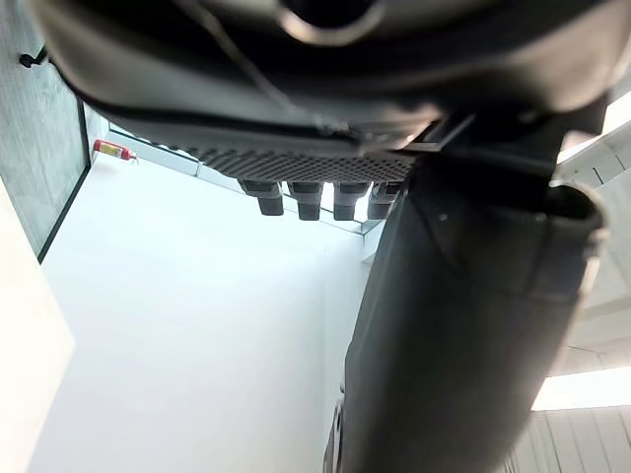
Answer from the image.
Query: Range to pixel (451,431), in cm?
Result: Looks like 5.5 cm.
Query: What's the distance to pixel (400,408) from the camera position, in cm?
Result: Maybe 5.7 cm.
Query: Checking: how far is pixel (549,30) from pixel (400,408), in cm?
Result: Roughly 6.3 cm.
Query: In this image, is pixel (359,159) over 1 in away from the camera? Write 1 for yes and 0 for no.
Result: 1
